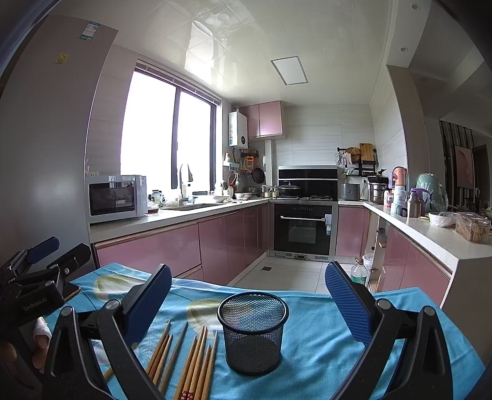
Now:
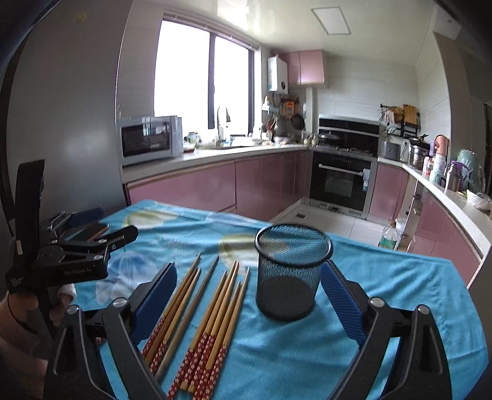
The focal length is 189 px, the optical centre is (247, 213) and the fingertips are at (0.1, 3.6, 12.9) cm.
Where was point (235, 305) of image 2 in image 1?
[207, 365]
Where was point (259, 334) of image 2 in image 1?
[233, 389]
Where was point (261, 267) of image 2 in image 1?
[226, 335]
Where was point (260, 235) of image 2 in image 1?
[222, 307]
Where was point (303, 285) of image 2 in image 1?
[267, 345]
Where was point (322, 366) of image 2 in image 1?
out of view
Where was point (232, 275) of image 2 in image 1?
[202, 340]
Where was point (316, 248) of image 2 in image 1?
[275, 312]
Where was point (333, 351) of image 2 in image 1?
[305, 395]
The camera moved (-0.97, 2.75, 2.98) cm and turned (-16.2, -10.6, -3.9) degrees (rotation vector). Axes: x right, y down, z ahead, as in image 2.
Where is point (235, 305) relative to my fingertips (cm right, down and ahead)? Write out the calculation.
In image 1: (207, 365)
Lens distortion: too large to triangulate
Depth by eye ≈ 23.4 cm
Right of the camera ≈ -1.6 cm
Down from the camera ≈ 12.4 cm
From the fingertips = (right, down, depth) - fingertips = (-1.6, 12.4, 23.4) - (0.1, 3.6, 12.9) = (-1.7, 8.8, 10.5) cm
Between the fingers? no
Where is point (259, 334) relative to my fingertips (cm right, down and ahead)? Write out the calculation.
In image 1: (233, 389)
Lens distortion: too large to triangulate
Depth by eye ≈ 19.0 cm
Right of the camera ≈ 1.5 cm
Down from the camera ≈ 14.3 cm
From the fingertips = (right, down, depth) - fingertips = (1.5, 14.3, 19.0) - (0.1, 3.6, 12.9) = (1.4, 10.7, 6.1) cm
Between the fingers? no
